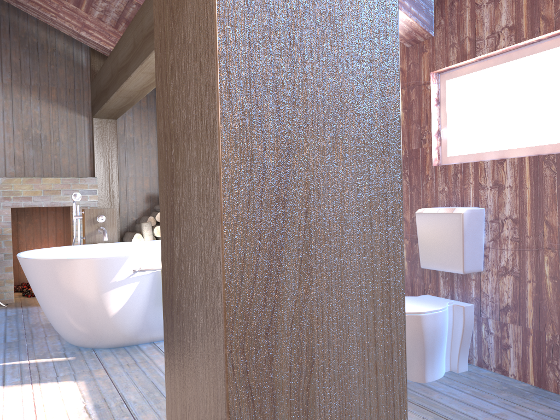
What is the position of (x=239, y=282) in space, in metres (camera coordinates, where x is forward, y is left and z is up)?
(0.53, 0.04, -0.08)

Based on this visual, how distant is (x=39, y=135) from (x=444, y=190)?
4408mm

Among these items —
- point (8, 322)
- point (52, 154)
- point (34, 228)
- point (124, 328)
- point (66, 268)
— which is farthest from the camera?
point (34, 228)

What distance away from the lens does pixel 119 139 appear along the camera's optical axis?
5742mm

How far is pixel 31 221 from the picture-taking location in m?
6.34

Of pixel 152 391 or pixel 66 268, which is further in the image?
pixel 66 268

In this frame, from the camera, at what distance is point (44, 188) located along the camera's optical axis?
5165 mm

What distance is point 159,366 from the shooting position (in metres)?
2.92

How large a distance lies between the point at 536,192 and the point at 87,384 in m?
2.57

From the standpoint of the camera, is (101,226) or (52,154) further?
(52,154)

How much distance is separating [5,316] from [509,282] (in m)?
4.15

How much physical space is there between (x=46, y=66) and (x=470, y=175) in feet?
15.4

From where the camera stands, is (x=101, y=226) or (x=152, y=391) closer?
(x=152, y=391)

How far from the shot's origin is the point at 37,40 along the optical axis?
5316 mm

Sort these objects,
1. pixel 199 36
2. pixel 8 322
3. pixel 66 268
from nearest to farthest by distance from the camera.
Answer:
pixel 199 36 < pixel 66 268 < pixel 8 322

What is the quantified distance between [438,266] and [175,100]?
2427mm

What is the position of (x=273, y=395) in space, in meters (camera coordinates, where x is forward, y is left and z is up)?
(0.54, 0.01, -0.21)

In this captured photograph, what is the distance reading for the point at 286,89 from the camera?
0.55 m

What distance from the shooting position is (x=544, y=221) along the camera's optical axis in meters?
2.39

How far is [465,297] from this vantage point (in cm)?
283

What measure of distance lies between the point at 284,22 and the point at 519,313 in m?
2.45

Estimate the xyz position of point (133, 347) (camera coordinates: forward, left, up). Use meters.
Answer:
(3.32, 1.01, -0.94)

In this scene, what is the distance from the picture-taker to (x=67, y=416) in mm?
2255
